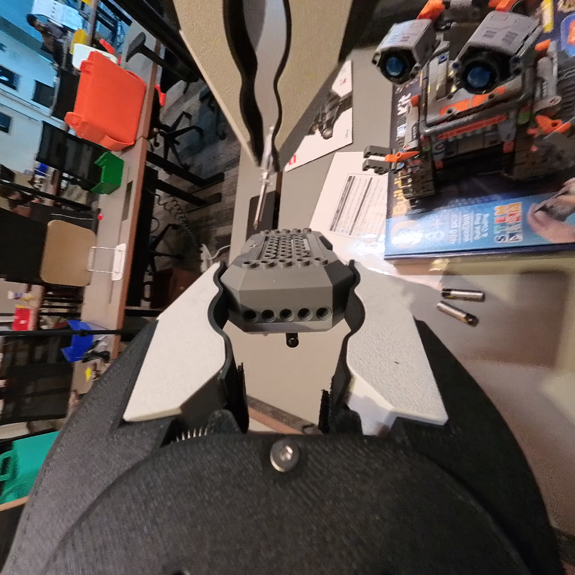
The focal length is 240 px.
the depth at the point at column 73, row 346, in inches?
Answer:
Somewhere near 61.7 inches.
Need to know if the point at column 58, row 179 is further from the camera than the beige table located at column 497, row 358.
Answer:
yes
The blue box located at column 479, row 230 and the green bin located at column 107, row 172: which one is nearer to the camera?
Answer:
The blue box is the nearer one.
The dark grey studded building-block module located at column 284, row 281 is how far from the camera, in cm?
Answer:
I'd estimate 10.3 centimetres.
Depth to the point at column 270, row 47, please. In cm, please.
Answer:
About 71.3 centimetres from the camera.
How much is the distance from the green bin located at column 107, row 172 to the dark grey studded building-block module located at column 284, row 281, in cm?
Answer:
That's roughly 206.1 centimetres.
